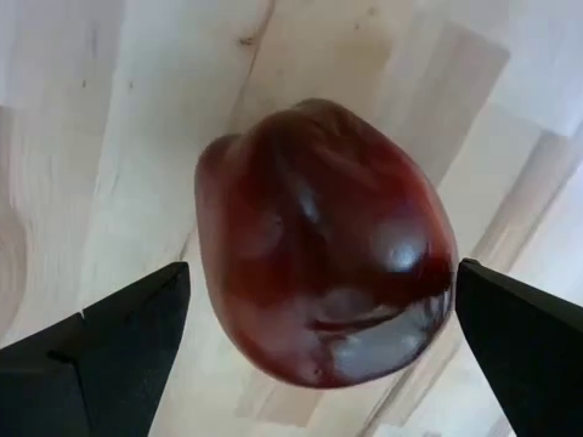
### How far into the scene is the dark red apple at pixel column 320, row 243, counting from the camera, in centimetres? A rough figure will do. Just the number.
9

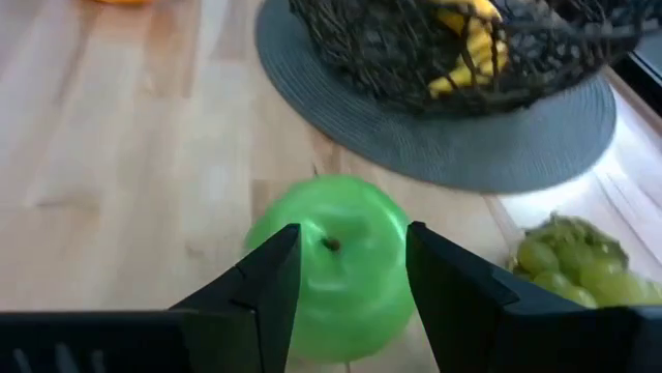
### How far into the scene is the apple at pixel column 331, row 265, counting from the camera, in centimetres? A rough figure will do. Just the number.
13

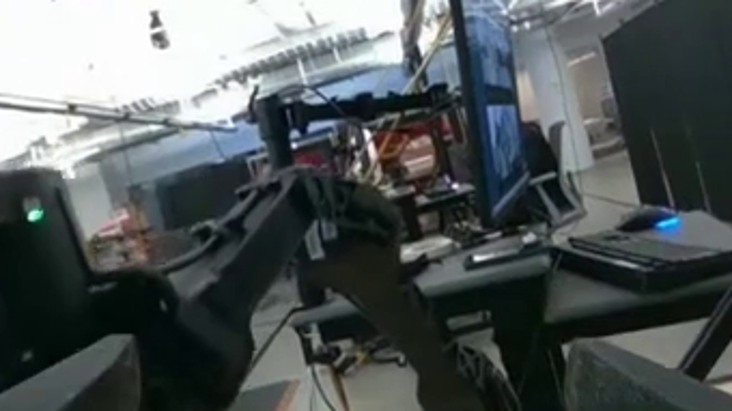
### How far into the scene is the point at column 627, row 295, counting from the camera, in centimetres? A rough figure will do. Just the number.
111

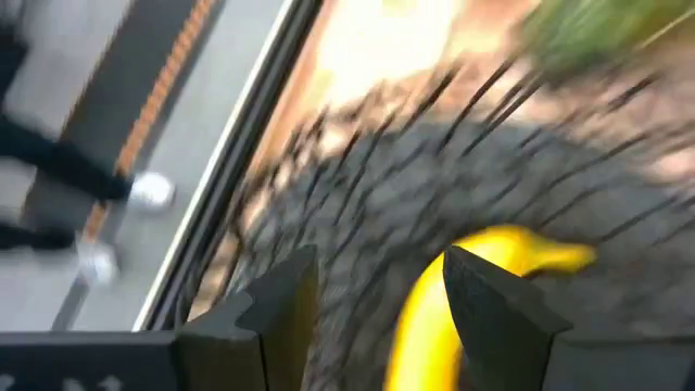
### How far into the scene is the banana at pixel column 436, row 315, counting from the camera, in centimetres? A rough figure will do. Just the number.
19

